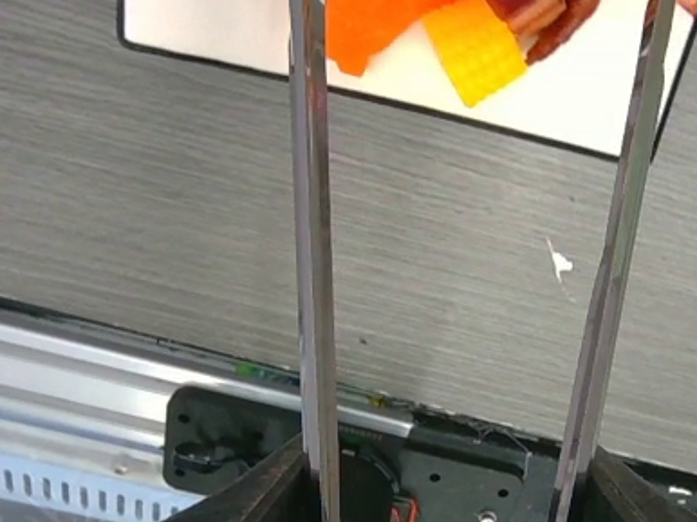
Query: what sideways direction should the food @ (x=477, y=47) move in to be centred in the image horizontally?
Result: Left.
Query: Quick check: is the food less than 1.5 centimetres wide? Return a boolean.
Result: False
